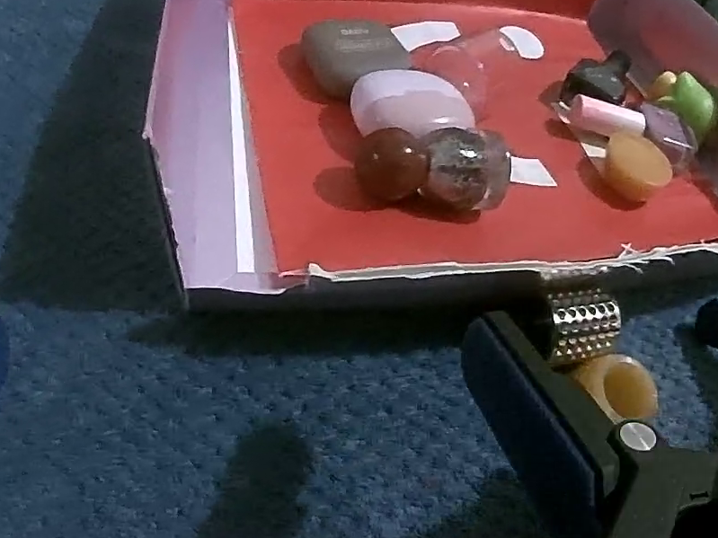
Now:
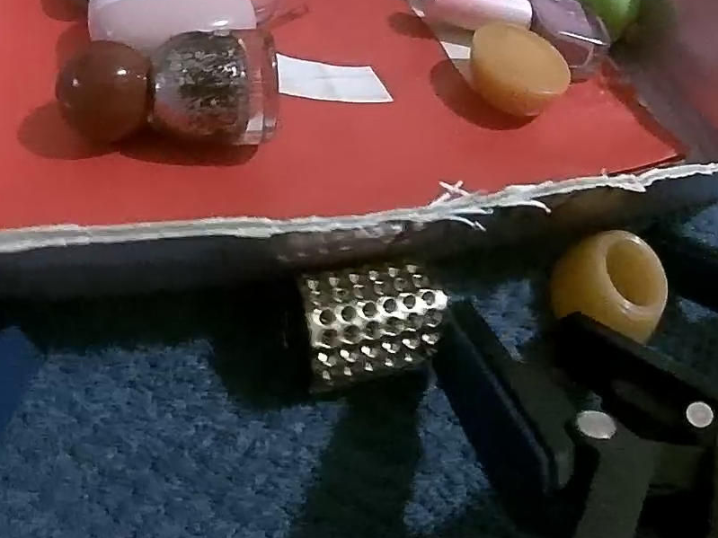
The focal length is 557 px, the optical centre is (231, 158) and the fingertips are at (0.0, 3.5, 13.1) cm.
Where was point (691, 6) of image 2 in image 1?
out of view
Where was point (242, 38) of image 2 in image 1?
[482, 135]
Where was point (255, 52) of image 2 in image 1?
[495, 146]
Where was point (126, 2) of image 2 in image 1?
[392, 98]
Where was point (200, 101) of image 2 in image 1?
[461, 178]
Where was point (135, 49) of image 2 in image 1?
[412, 135]
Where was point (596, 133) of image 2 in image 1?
[685, 215]
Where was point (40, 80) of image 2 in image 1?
[317, 148]
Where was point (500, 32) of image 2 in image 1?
[625, 138]
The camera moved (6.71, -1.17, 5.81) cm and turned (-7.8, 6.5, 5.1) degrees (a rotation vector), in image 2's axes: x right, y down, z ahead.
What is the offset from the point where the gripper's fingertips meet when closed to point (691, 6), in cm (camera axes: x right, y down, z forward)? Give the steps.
In image 1: out of view, so can't triangulate
Depth by eye ~ 17.3 cm
Right of the camera ~ 20.1 cm
Down from the camera ~ -6.6 cm
Offset = (right, down, depth) - fingertips = (20.1, -6.6, 17.3) - (0.0, 3.5, 13.1) = (20.1, -10.1, 4.2) cm
Between the fingers? no
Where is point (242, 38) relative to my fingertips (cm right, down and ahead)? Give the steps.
In image 1: (482, 135)
Lens distortion: too large to triangulate
Depth by eye ~ 14.2 cm
Right of the camera = (x - centre x) * depth / focal length = (242 - 231) * 14.2 / 557 = 0.3 cm
Down from the camera = (y - centre y) * depth / focal length = (38 - 158) * 14.2 / 557 = -3.1 cm
Offset = (right, down, depth) - fingertips = (0.3, -3.1, 14.2) - (0.0, 3.5, 13.1) = (0.3, -6.6, 1.1) cm
Between the fingers? no
